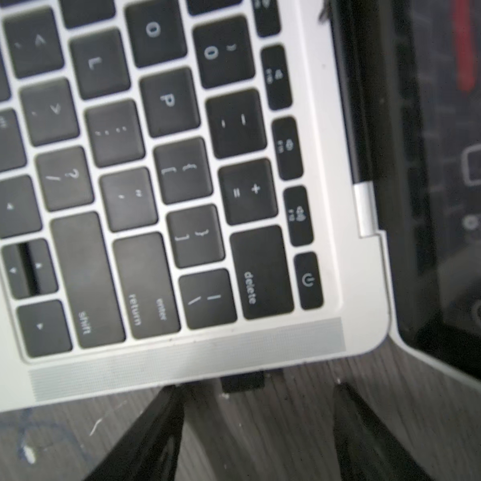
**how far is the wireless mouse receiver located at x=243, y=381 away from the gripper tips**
Roughly 1.1cm.

